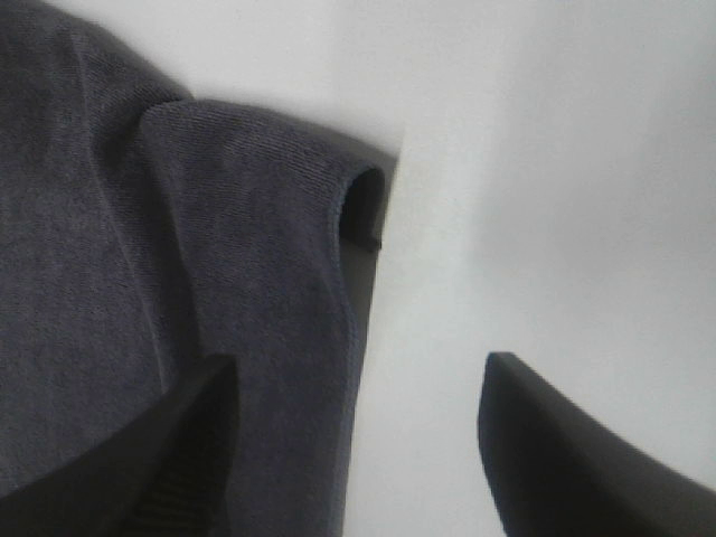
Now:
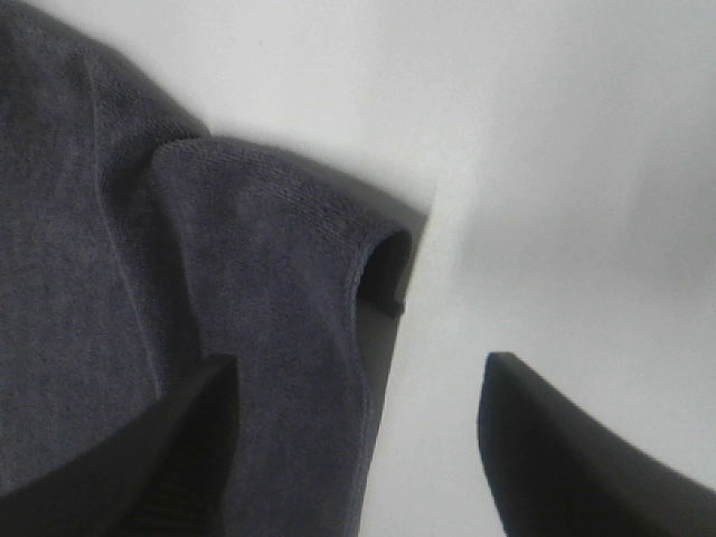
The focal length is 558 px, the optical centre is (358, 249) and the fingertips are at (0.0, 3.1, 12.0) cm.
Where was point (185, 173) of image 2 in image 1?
[172, 133]
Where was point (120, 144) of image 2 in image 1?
[110, 108]
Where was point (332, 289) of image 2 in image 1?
[316, 223]
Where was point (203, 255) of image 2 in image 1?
[192, 210]
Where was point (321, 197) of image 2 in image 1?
[302, 142]
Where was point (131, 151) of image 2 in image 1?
[120, 114]
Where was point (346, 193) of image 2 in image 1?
[324, 138]
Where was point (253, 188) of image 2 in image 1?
[238, 141]
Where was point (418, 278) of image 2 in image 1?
[393, 214]
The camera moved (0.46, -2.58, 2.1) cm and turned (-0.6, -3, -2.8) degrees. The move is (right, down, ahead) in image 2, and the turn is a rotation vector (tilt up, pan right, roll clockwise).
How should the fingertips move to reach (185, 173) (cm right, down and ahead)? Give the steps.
Match in image 1: (172, 133)
Lens distortion: small
Corrected for the turn = (172, 133) rotated by (0.6, 3, 2.8) degrees = (209, 121)
Shift in y = 121 - 173 = -52 px
Pixels from centre = 121 - 249 = -128 px
Depth = (focal length · move down - pixels from centre · move ahead) / shift = (558 · (-2.58) - (-128) · 2.1) / (-52) = (-1439.64 - (-268.8)) / (-52) = -1170.84 / (-52) = 22.5 cm
Right of the camera = (x - centre x) · depth / focal length = (185 - 358) · 22.5 / 558 = -7.0 cm
Down from the camera = (y - centre y) · depth / focal length = (173 - 249) · 22.5 / 558 = -3.1 cm
From the fingertips = (right, down, depth) - fingertips = (-7.0, -3.1, 22.5) - (0.0, 3.1, 12.0) = (-7.0, -6.2, 10.5) cm
Between the fingers? no
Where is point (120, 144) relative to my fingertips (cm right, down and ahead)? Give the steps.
Match in image 1: (110, 108)
Lens distortion: small
Corrected for the turn = (110, 108) rotated by (0.6, 3, 2.8) degrees = (151, 94)
Shift in y = 94 - 144 = -50 px
Pixels from centre = 94 - 249 = -155 px
Depth = (focal length · move down - pixels from centre · move ahead) / shift = (558 · (-2.58) - (-155) · 2.1) / (-50) = (-1439.64 - (-325.5)) / (-50) = -1114.14 / (-50) = 22.3 cm
Right of the camera = (x - centre x) · depth / focal length = (120 - 358) · 22.3 / 558 = -9.5 cm
Down from the camera = (y - centre y) · depth / focal length = (144 - 249) · 22.3 / 558 = -4.2 cm
From the fingertips = (right, down, depth) - fingertips = (-9.5, -4.2, 22.3) - (0.0, 3.1, 12.0) = (-9.5, -7.3, 10.3) cm
Between the fingers? no
